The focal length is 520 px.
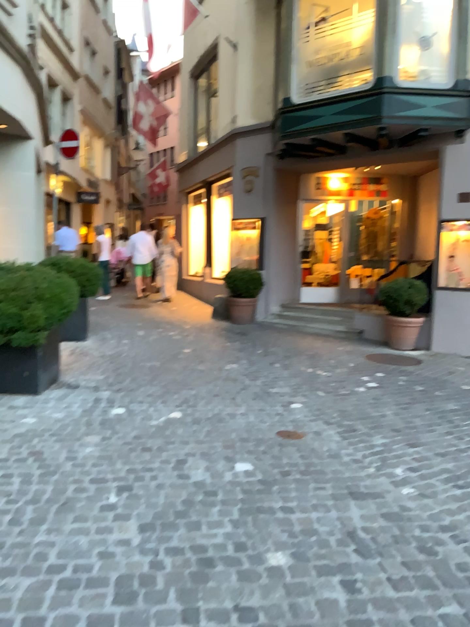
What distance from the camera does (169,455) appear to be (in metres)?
3.31

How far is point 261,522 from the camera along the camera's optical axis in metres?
2.56

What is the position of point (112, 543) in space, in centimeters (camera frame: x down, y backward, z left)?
(105, -231, 54)

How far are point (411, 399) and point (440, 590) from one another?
297 cm

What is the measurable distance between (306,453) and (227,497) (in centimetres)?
85

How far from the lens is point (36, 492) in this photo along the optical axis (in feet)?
9.03

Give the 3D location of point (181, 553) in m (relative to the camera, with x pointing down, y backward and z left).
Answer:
(1.07, -2.26, 0.23)

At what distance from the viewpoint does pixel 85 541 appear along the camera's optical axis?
2324 mm

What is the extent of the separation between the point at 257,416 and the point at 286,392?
0.84 metres

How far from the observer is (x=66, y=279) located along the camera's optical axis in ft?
15.5

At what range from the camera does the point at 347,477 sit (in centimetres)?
312

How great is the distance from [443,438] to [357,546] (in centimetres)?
181

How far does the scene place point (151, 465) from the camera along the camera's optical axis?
315 cm

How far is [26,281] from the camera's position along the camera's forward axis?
4504mm

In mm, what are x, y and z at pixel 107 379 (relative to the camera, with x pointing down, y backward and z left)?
(694, -4973, 1201)

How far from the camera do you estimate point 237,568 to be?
2176 mm

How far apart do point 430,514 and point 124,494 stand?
1594mm

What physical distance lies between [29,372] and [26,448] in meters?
1.40
